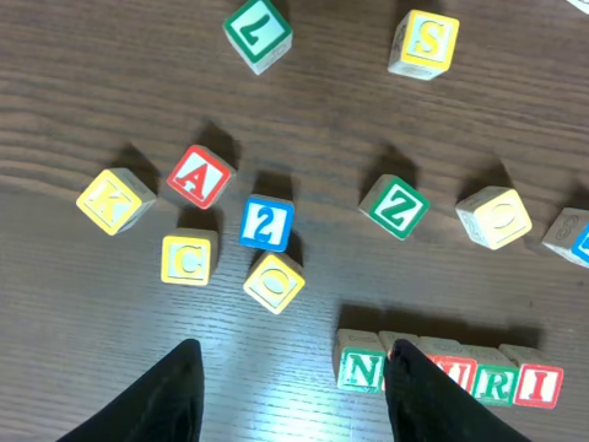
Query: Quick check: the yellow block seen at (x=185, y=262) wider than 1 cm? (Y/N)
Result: Y.
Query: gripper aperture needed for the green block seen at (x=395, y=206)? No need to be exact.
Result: 4 cm.
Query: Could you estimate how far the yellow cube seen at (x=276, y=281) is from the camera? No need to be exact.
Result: 25 cm.
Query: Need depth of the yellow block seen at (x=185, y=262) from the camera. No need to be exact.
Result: 25 cm.
